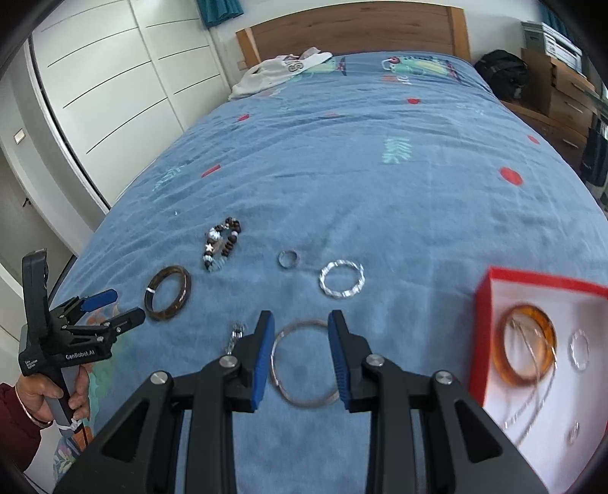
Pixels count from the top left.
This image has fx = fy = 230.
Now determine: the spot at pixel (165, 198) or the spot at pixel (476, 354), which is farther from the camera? The spot at pixel (165, 198)
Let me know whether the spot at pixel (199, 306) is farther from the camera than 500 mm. No
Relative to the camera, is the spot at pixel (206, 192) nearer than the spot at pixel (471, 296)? No
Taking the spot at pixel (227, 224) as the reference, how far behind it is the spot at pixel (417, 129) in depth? 77 mm
